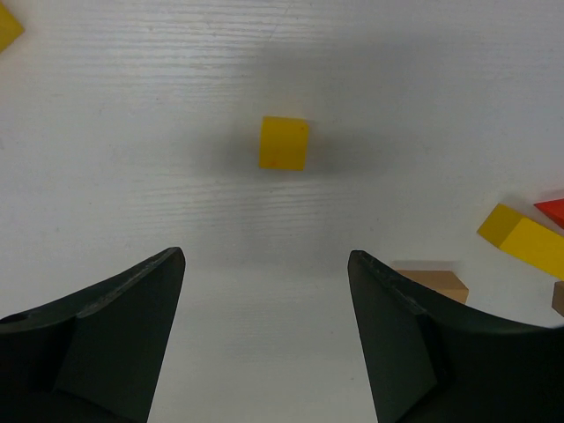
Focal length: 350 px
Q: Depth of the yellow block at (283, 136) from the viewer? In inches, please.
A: Approx. 7.3 inches
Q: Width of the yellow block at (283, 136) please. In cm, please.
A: Approx. 2.4 centimetres
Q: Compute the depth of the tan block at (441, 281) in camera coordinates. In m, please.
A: Approx. 0.239 metres
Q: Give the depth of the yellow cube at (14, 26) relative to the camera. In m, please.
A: Approx. 0.174 metres
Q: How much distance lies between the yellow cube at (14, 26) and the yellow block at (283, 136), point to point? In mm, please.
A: Approx. 147 millimetres
